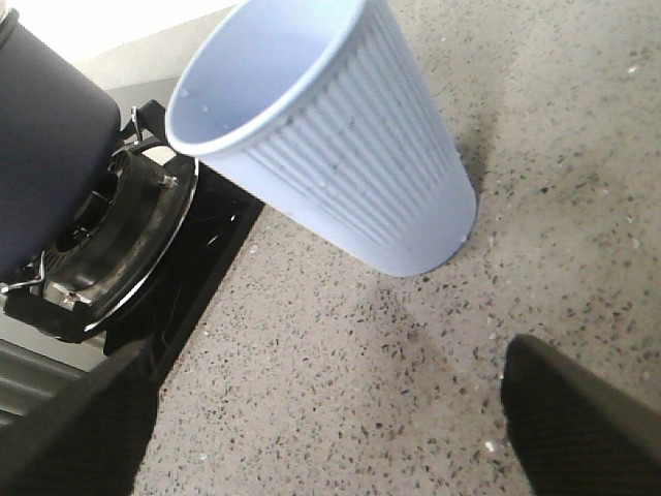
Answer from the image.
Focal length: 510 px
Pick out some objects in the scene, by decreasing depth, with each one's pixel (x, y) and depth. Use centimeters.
- black gas stove: [152, 243], 33.3 cm
- black cooking pot: [59, 130], 29.0 cm

